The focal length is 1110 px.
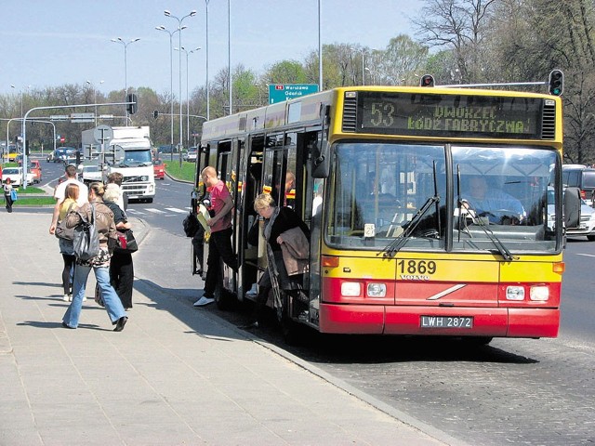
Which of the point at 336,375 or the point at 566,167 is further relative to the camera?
the point at 566,167

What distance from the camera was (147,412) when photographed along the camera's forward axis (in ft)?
24.8

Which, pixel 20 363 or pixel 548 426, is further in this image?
pixel 20 363

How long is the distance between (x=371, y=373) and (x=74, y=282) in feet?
12.1

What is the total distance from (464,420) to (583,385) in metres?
2.04

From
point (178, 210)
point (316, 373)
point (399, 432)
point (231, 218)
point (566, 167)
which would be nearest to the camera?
point (399, 432)

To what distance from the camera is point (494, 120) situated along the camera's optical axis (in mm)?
10844

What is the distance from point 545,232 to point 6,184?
37386 mm

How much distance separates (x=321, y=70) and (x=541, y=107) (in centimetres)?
3656

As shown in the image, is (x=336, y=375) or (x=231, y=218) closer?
(x=336, y=375)

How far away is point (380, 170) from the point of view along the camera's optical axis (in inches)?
415

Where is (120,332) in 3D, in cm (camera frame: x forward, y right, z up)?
(1209, -194, -119)

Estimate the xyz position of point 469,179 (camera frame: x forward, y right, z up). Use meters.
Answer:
(10.67, 1.65, 0.42)

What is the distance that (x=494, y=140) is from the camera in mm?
10797

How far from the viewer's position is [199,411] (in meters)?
7.66

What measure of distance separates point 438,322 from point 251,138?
178 inches

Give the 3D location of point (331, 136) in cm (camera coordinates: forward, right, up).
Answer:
(1057, 32, 83)

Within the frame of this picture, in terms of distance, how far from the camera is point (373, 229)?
10.5m

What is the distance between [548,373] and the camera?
10359 millimetres

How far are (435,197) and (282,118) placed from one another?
278 centimetres

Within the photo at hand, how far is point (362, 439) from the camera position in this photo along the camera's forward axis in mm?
6891

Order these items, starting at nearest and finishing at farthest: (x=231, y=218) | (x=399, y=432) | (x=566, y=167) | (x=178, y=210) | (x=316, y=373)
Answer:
(x=399, y=432) < (x=316, y=373) < (x=231, y=218) < (x=566, y=167) < (x=178, y=210)

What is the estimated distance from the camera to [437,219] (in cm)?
1060
